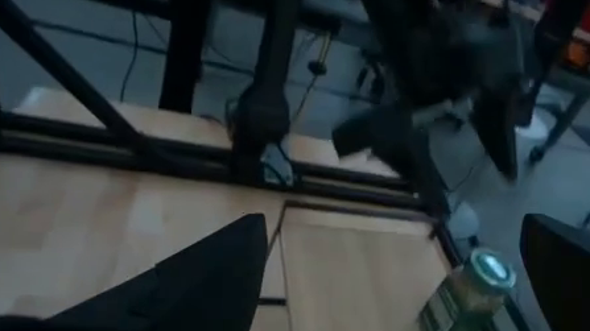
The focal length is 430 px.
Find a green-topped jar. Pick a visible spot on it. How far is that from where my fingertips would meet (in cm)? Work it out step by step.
Where the fingertips would meet: pixel (395, 230), depth ≈ 10.9 cm
Green-topped jar: pixel (469, 298), depth ≈ 37.8 cm
Forward = object depth - fingertip depth = 37.8 - 10.9 = 26.9 cm
Right of the fingertips ≈ 9.1 cm
Down from the fingertips ≈ 10.6 cm
Total distance = √(forward² + right² + down²) = √(26.9² + 9.1² + 10.6²) = 30.3 cm
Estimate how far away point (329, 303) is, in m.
0.423
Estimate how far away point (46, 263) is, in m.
0.505
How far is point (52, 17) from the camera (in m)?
2.475
